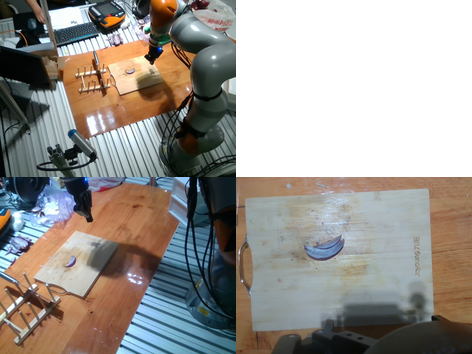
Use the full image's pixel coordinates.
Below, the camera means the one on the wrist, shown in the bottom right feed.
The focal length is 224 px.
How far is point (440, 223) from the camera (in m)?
0.414
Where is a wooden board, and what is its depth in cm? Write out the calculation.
Location: (379, 236)
Opposite edges: (252, 264), (431, 255)
Apparent span = √((431 - 252)² + (264 - 255)²) = 179 px
Physical span ≈ 32.4 cm
Depth = focal length × physical span / apparent span = 224 × 32.4 / 179 = 40.5 cm
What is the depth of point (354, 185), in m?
0.422
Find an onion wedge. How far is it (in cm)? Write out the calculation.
Location: (325, 250)
Opposite edges: (307, 254), (344, 244)
Apparent span = √((344 - 307)² + (254 - 244)²) = 38 px
Physical span ≈ 6.8 cm
Depth = focal length × physical span / apparent span = 224 × 6.8 / 38 = 40.1 cm
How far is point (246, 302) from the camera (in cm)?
42.5
